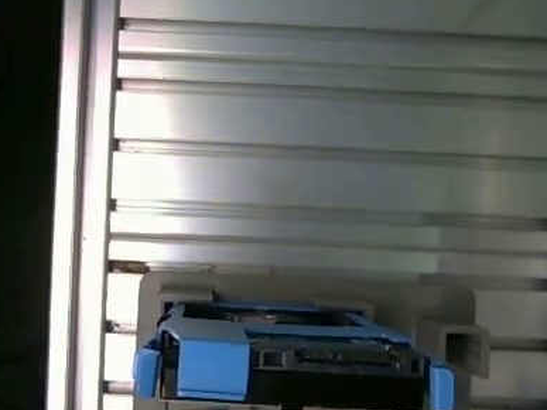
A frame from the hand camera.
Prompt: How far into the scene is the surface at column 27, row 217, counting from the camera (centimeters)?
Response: 113.1 centimeters.

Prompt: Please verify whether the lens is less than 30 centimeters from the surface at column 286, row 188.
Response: No.

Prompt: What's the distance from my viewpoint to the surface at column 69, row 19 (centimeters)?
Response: 35.7 centimeters.

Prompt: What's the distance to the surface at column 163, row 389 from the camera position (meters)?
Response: 0.206 meters.

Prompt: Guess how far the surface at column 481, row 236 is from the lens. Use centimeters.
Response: 38.6 centimeters.

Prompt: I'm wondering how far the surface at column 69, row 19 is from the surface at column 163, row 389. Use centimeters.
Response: 26.1 centimeters.

